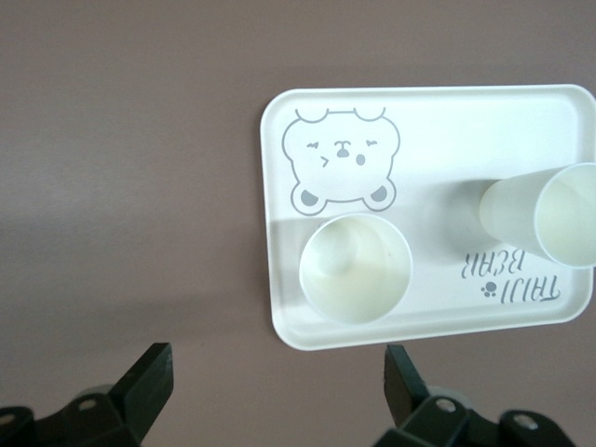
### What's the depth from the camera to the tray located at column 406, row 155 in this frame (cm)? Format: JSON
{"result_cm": 31.8}

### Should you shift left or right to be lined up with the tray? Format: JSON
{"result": "right"}

